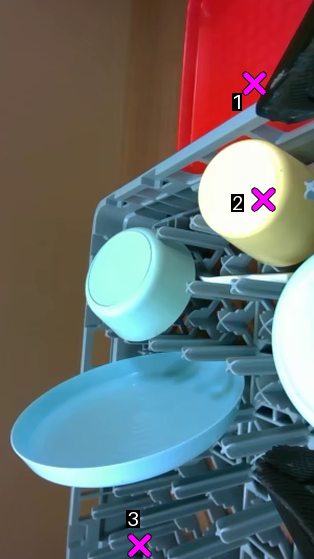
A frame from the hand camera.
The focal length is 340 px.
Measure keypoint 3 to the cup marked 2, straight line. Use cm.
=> Straight line: 44.4 cm.
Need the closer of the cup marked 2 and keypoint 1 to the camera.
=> The cup marked 2 is the nearer one.
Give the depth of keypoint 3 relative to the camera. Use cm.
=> 41.1 cm, roughly.
